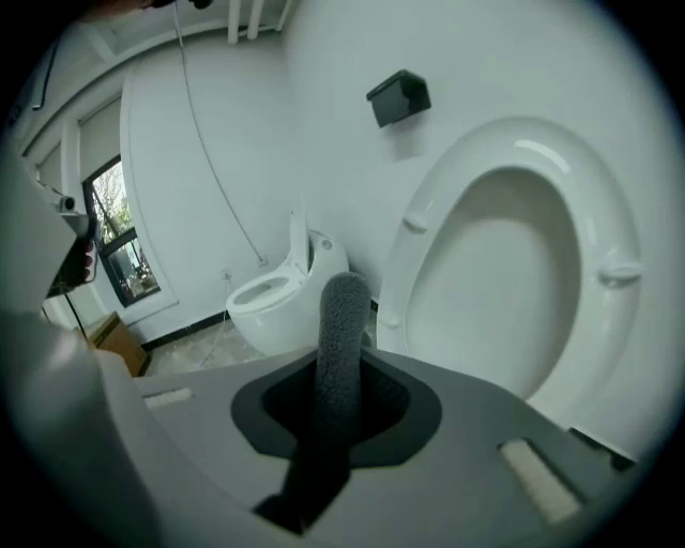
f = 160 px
Query: Distance of the point at 293,166 from the lens?
1) 119.3 cm
2) 206.7 cm
Result: 1
Query: Distance of the point at 288,158 from the lens?
1) 228.9 cm
2) 115.2 cm
Result: 2
Query: Distance of the point at 285,304 from the lens?
1) 156.4 cm
2) 101.3 cm
3) 241.5 cm
4) 65.6 cm
Result: 4
